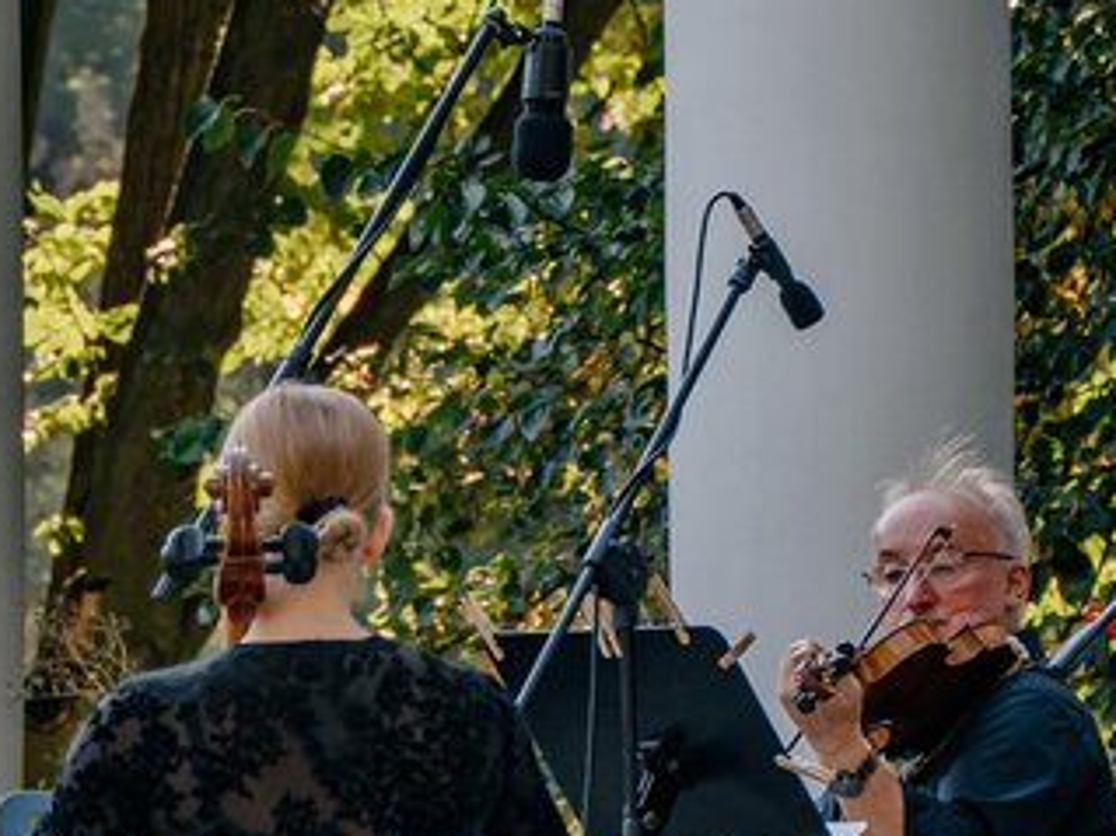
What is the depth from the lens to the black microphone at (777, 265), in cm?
1533.6
